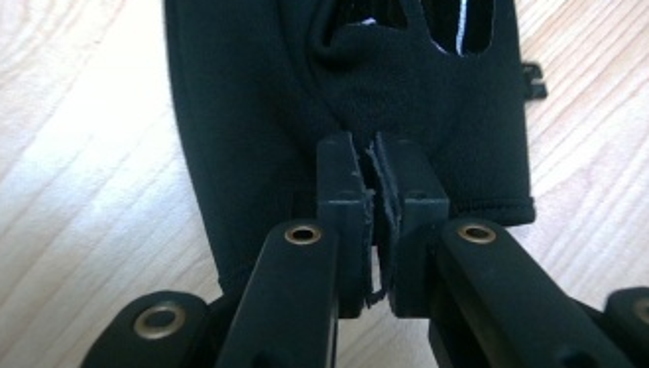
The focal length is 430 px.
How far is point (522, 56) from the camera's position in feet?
0.41

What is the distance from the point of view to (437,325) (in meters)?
0.08

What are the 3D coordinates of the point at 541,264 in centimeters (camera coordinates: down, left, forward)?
(2.2, -6.0, 11.6)

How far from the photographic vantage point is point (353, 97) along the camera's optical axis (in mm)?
109

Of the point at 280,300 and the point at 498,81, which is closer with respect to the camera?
the point at 280,300

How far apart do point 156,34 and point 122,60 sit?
1.2 centimetres

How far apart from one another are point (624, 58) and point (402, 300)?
107mm

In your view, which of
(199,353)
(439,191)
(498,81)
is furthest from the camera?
(498,81)

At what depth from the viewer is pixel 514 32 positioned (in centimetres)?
11.3

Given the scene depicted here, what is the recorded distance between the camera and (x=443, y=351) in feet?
0.25

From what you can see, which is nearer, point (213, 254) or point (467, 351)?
point (467, 351)

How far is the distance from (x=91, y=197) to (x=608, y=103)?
0.15 meters

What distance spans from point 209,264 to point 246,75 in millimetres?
49

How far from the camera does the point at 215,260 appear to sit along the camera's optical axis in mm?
108

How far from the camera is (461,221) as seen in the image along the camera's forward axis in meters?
0.08

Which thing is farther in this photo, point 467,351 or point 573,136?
point 573,136

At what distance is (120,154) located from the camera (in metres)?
0.12

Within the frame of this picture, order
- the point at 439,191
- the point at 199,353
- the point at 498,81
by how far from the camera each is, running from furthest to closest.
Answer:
the point at 498,81
the point at 439,191
the point at 199,353

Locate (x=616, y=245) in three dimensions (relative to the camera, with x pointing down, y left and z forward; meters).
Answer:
(0.017, -0.082, 0.117)

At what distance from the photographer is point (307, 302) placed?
61mm

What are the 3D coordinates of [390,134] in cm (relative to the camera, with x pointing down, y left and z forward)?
(-1.2, -1.6, 10.5)

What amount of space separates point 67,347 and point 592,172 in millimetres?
150

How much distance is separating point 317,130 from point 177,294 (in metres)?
0.06
